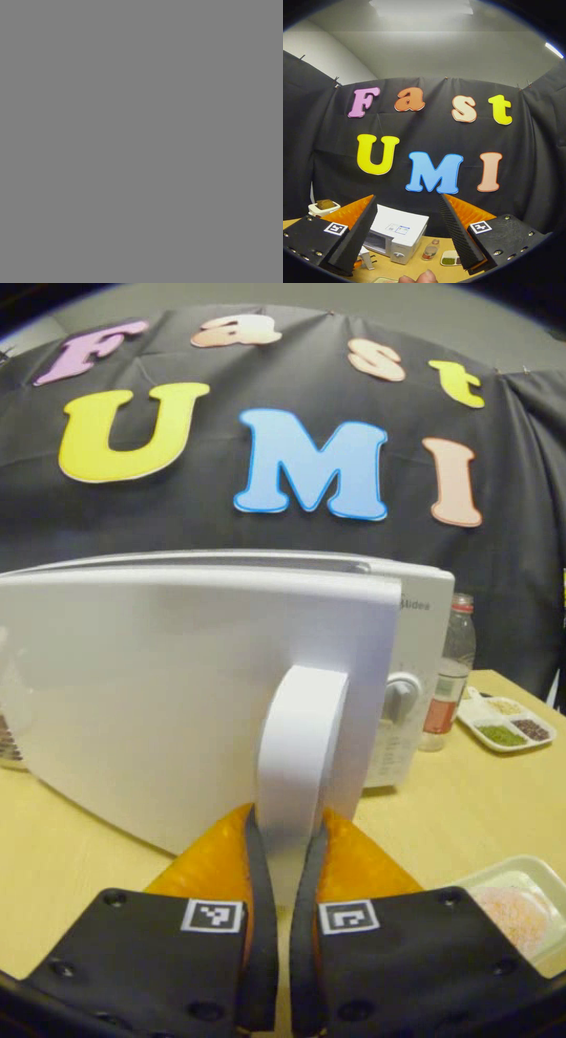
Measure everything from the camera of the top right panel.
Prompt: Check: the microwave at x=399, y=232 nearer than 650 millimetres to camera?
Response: yep

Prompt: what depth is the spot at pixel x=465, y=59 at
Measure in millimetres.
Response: about 1660 millimetres

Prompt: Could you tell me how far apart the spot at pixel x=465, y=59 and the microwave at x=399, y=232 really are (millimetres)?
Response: about 2535 millimetres

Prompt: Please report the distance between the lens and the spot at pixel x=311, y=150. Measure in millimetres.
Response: about 716 millimetres

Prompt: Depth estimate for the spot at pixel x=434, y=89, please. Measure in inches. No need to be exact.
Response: about 34 inches

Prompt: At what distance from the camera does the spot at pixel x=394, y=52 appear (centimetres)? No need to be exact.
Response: about 162 centimetres

